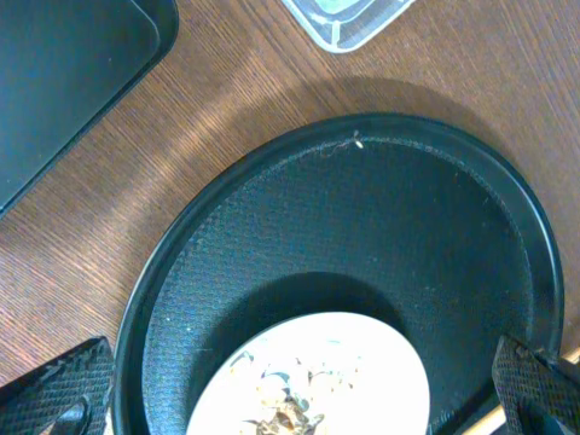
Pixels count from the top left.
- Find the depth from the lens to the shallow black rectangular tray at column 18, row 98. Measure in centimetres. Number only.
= 21.6
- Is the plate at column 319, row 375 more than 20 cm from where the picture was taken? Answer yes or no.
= Yes
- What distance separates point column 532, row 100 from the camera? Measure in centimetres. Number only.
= 31.7
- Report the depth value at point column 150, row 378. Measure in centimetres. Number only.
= 26.3
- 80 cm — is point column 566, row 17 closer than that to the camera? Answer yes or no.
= Yes
